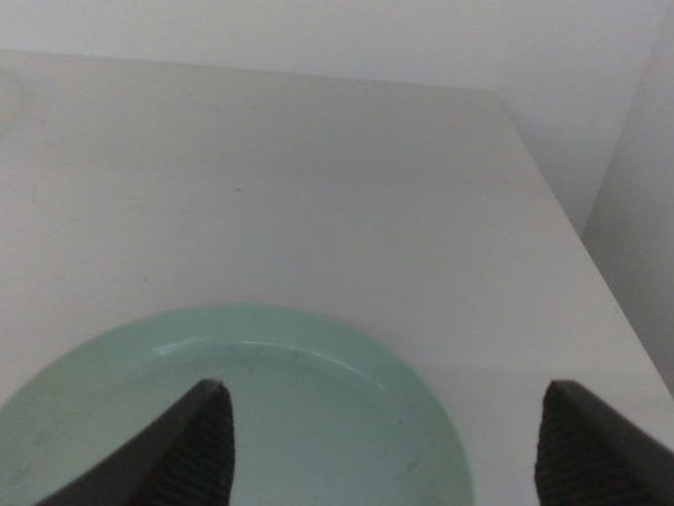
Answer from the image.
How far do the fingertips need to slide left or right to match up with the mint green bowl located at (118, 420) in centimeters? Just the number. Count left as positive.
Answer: 10.5
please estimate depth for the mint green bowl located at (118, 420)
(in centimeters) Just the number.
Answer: 26.2
